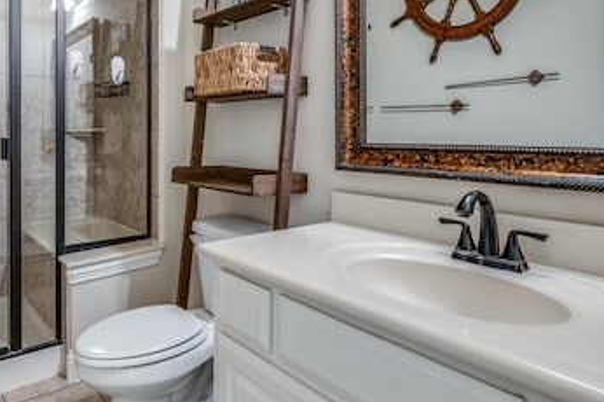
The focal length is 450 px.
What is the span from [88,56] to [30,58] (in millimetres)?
303

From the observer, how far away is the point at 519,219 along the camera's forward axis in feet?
3.74

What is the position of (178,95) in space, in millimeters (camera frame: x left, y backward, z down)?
(641, -2169, -547)

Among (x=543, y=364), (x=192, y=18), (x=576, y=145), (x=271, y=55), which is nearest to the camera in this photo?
(x=543, y=364)

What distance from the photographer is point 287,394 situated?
1.00 metres

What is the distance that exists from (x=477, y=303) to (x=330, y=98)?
0.76 meters

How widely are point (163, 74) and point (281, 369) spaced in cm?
160

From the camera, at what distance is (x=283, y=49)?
62.4 inches

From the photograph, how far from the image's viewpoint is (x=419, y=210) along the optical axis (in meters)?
1.31

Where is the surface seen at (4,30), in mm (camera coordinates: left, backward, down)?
(1343, -1750, -765)

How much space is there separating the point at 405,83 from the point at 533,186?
0.44 metres

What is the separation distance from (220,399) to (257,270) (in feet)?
1.36

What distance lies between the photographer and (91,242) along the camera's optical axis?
2.06m

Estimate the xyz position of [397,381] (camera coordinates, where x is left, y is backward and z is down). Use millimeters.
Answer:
(-144, -803, 287)

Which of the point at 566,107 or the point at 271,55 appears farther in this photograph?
the point at 271,55

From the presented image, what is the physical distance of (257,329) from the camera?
1051 millimetres

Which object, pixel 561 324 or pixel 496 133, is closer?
pixel 561 324

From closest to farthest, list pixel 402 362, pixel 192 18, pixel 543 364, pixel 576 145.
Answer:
pixel 543 364 → pixel 402 362 → pixel 576 145 → pixel 192 18

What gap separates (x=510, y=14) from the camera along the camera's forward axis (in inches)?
43.9

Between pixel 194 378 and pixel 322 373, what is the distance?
92 centimetres

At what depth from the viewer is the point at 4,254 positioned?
1.99 m

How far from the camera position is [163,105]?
2.12 meters

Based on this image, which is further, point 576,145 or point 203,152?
point 203,152
